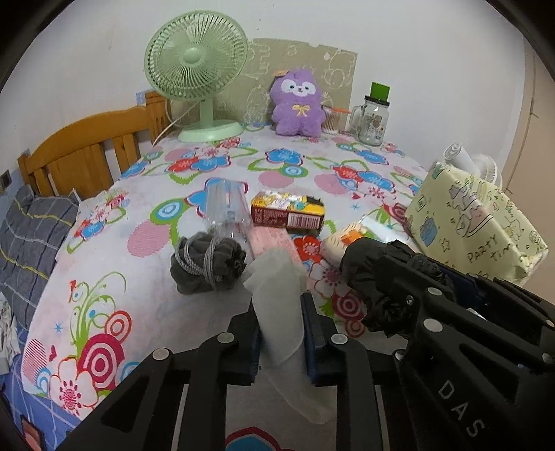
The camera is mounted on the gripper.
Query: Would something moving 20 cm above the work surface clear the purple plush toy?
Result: Yes.
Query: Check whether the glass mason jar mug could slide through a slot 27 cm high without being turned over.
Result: Yes.
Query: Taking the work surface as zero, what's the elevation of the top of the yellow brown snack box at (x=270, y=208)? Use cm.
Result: Its top is 3.3 cm up.
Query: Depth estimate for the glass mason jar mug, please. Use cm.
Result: That's 48.8 cm.
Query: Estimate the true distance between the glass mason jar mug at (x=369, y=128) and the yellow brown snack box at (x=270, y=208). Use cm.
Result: About 47.1 cm.
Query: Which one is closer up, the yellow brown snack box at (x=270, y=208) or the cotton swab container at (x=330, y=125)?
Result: The yellow brown snack box is the nearer one.
